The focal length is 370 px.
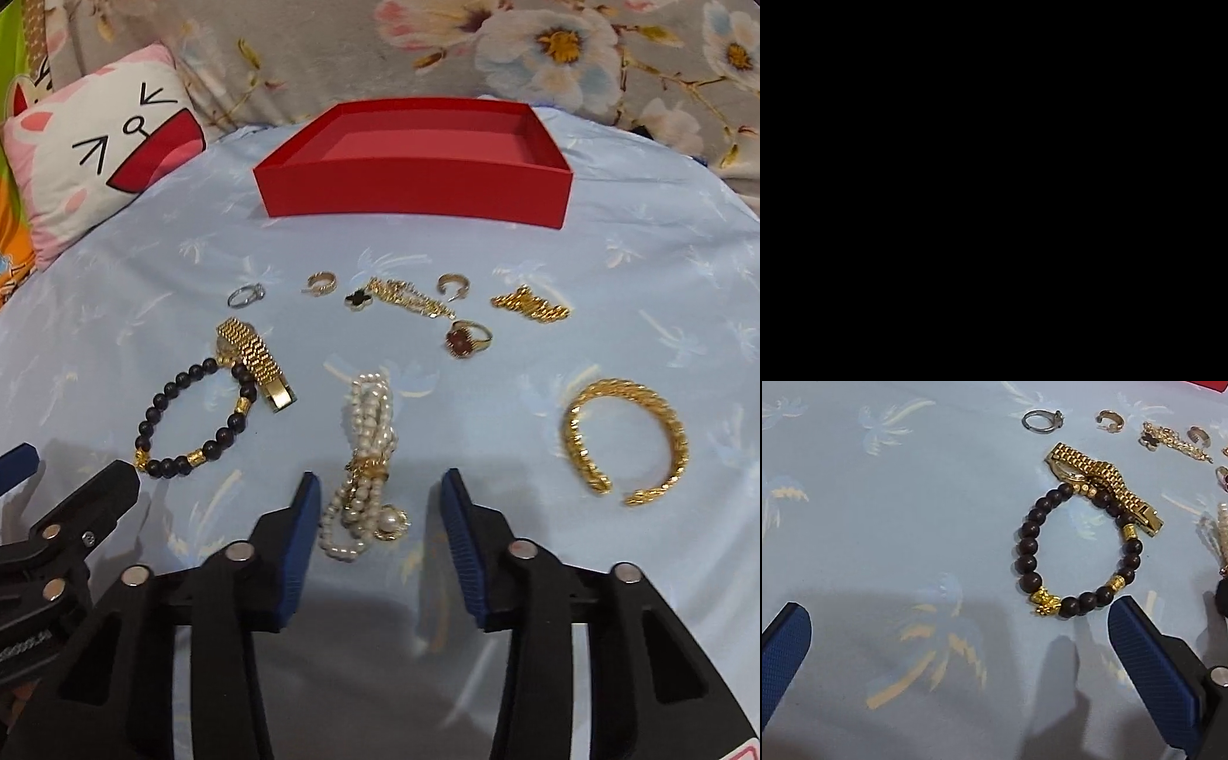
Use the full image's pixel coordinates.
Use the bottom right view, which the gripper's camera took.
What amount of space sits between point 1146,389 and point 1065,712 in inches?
9.72

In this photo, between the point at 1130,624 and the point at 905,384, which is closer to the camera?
the point at 1130,624

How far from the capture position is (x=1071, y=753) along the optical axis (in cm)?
11.7

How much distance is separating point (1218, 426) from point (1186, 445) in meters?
0.06

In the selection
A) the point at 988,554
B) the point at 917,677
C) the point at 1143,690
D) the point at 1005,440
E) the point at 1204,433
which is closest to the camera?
the point at 1143,690

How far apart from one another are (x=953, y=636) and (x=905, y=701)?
30 mm

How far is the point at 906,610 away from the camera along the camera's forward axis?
0.442ft

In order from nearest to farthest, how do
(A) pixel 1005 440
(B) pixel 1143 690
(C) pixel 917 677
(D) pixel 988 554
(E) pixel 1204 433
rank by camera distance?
(B) pixel 1143 690 → (C) pixel 917 677 → (D) pixel 988 554 → (A) pixel 1005 440 → (E) pixel 1204 433

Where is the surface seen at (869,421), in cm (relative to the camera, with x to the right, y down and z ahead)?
(-6.9, -8.0, 18.0)

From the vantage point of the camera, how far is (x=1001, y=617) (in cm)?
13.9

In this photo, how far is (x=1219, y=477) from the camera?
0.20 m

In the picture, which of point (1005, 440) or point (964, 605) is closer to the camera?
point (964, 605)

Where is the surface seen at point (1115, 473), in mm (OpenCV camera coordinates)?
(63, -47, 174)

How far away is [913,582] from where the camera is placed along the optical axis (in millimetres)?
140

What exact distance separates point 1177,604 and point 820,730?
152 mm

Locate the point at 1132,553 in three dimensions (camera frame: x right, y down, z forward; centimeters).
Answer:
(6.2, -0.6, 15.5)

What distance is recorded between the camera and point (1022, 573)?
0.15 m

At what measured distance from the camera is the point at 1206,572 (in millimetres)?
163

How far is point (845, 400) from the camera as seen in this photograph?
18.7 centimetres

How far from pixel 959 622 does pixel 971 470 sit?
0.254 ft

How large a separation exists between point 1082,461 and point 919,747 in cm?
15.1

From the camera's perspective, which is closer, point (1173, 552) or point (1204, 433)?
point (1173, 552)

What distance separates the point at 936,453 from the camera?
0.575ft
